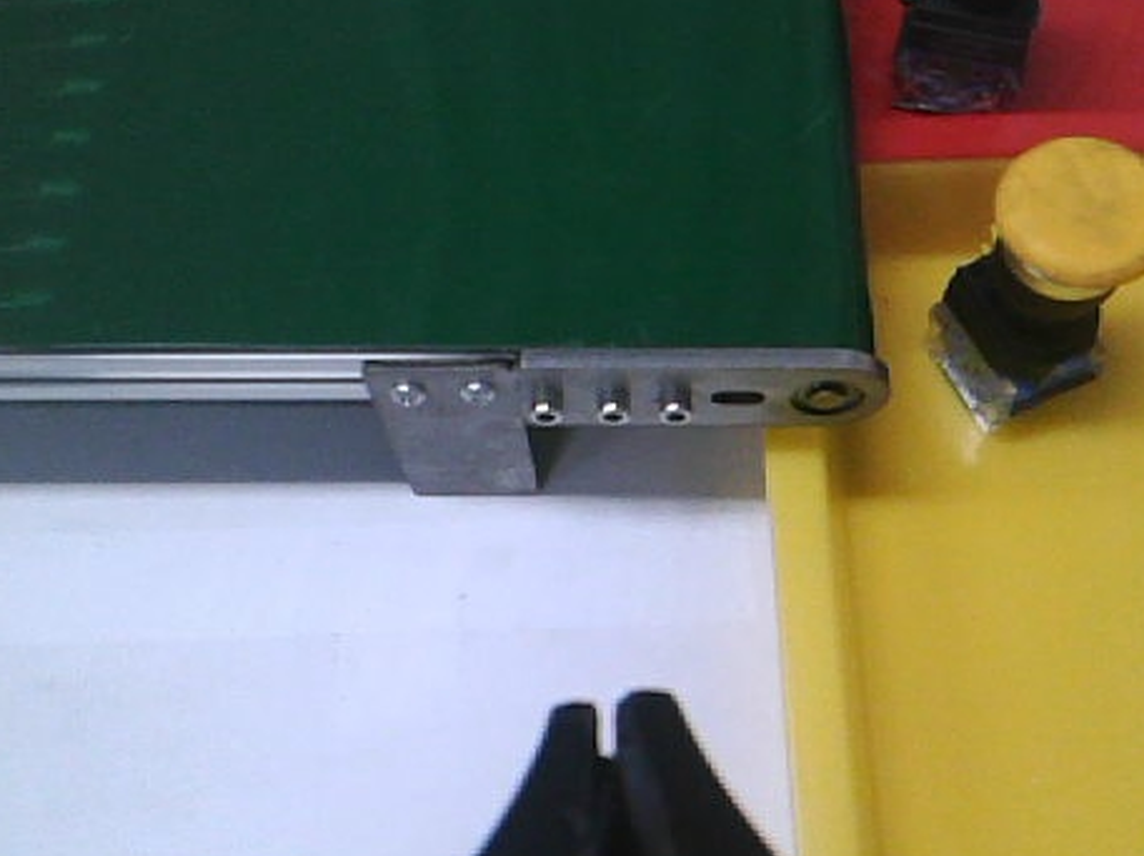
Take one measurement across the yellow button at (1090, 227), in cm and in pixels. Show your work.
Physical span ≈ 3.6 cm
Endpoints: (1048, 143), (1119, 284)
Apparent span = √((1119 − 1048)² + (284 − 143)²) = 158 px
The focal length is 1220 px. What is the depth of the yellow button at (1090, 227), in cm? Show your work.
Depth = focal length × physical span ÷ apparent span = 1220 × 3.6 ÷ 158 = 27.8 cm
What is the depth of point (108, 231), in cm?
28.3
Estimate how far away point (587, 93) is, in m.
0.296
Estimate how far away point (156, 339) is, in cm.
27.0
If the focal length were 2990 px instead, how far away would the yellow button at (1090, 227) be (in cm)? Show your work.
Depth = focal length × physical span ÷ apparent span = 2990 × 3.6 ÷ 158 = 68.1 cm
